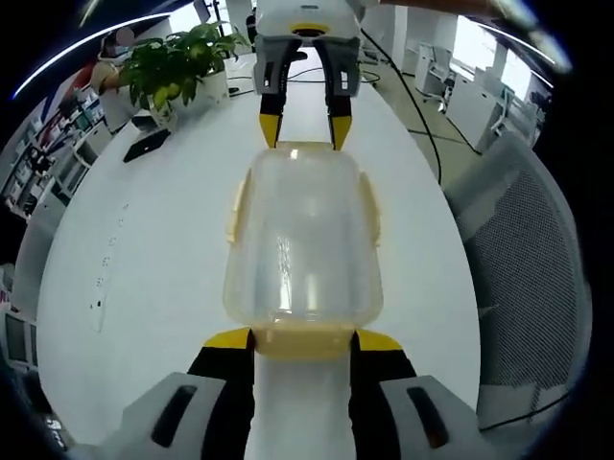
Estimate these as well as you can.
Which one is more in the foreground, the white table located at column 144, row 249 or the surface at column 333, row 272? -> Of the white table located at column 144, row 249 and the surface at column 333, row 272, nearest the camera position is the surface at column 333, row 272.
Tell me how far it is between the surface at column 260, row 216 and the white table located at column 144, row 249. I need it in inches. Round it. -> The Euclidean distance from the surface at column 260, row 216 to the white table located at column 144, row 249 measures 9 in.
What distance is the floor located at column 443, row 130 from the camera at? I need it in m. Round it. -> Along the camera's viewing axis, the floor located at column 443, row 130 is 1.80 m out.
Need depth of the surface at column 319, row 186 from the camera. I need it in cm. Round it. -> From the lens, the surface at column 319, row 186 is about 21 cm away.
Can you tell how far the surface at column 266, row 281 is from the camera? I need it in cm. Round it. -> In camera coordinates, the surface at column 266, row 281 has a depth of 17 cm.
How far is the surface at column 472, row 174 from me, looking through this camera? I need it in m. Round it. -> The camera sees the surface at column 472, row 174 at a depth of 0.22 m.
